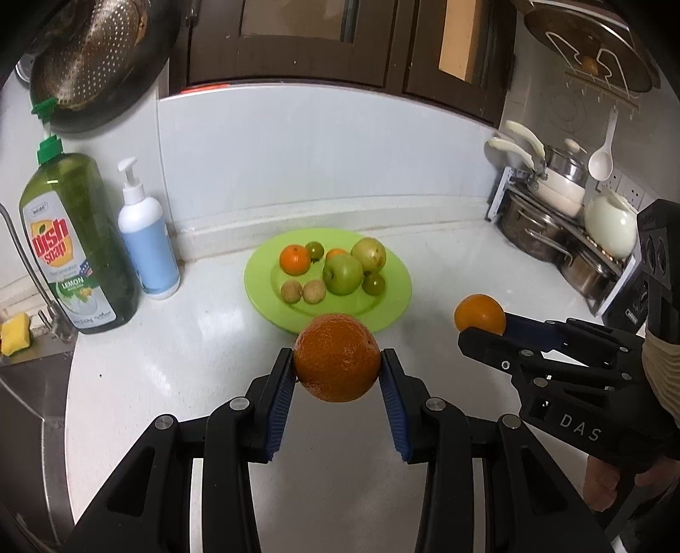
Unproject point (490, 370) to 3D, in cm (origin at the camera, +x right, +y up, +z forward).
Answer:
(18.9, -10.1, 27.0)

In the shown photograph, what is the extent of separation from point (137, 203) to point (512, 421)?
34.6 cm

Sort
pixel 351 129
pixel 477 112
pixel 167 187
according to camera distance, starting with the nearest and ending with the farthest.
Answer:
pixel 167 187 < pixel 351 129 < pixel 477 112

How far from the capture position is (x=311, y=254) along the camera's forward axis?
364 mm

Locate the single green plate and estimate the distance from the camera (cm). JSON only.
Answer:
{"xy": [264, 294], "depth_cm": 30.6}

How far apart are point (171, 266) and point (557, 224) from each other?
29.31 inches

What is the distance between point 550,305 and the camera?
381 millimetres

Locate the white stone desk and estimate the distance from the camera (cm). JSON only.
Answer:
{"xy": [170, 362], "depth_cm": 23.5}

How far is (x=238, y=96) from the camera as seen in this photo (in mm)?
251

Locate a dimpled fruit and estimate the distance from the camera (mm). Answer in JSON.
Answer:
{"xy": [337, 356], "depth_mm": 98}

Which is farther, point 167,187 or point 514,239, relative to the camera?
point 514,239

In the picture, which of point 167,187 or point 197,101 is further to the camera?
point 167,187

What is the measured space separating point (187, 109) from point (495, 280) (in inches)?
21.69

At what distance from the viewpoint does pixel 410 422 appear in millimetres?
72

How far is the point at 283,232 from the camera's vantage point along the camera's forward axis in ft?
1.338

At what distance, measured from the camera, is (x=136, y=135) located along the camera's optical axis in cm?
21.6

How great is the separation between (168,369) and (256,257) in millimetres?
190

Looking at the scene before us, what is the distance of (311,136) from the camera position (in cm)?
33.4

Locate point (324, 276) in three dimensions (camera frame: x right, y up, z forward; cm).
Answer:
(-1.4, 1.5, 32.1)

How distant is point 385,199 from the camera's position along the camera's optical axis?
46.5 centimetres

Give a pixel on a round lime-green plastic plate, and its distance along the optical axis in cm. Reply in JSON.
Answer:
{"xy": [395, 294], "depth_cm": 33.1}
